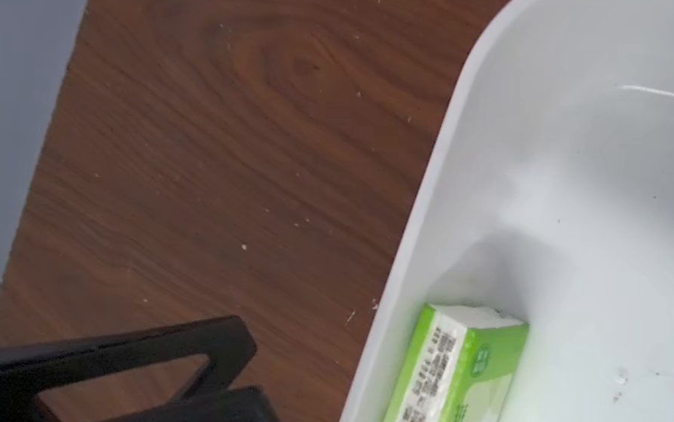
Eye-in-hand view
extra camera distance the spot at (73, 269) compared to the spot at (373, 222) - 12.1 cm
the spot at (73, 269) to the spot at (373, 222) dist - 22.4 cm
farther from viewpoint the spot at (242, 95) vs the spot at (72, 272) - the spot at (72, 272)
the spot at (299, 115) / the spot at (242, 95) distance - 4.3 cm
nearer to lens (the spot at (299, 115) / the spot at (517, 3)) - the spot at (517, 3)
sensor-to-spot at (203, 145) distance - 33.4 cm
